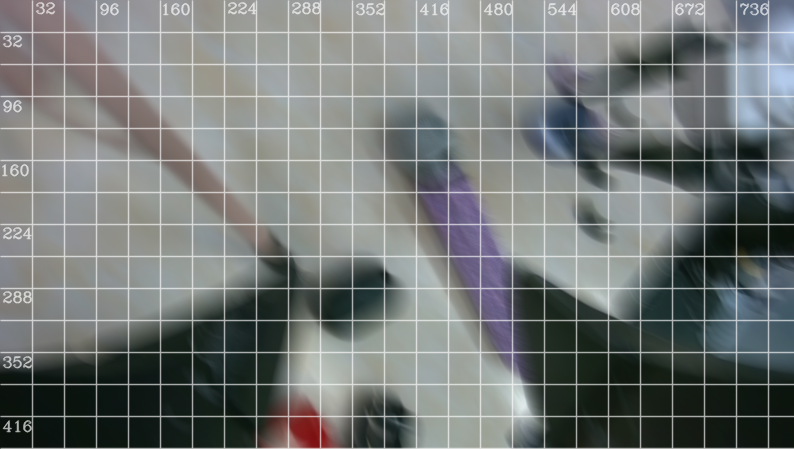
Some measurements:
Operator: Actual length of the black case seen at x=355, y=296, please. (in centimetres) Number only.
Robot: 6.4
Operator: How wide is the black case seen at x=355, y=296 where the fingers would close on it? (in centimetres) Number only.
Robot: 3.9
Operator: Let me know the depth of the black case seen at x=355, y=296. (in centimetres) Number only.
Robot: 29.8
